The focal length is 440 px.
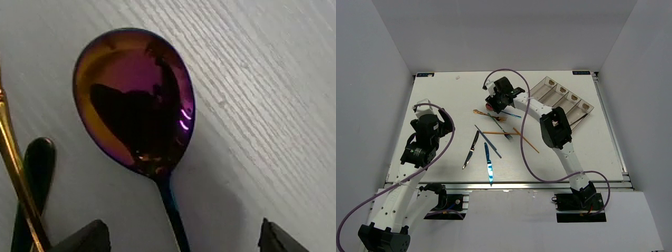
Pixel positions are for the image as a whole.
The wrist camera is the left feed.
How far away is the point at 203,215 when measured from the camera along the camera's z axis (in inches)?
6.64

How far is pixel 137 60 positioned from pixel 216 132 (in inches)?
1.73

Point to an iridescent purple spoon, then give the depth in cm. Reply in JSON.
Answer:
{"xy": [135, 101], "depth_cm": 14.2}

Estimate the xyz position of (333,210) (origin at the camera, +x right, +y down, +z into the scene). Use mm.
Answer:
(67, 34, 169)

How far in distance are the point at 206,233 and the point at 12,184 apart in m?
0.08

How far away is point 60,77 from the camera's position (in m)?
0.17

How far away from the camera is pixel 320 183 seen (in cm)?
16.8

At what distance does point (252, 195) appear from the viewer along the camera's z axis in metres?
0.17

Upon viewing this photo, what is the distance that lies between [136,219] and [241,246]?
0.04 meters

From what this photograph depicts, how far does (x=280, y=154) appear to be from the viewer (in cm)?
16.7

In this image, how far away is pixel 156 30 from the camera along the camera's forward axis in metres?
0.16

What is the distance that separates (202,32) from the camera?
164 mm

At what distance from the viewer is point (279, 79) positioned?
0.17m

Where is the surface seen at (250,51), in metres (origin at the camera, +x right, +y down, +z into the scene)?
(0.031, -0.027, 0.165)

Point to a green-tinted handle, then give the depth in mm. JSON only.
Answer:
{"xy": [37, 168], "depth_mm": 165}

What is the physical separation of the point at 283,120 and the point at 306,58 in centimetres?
2.5
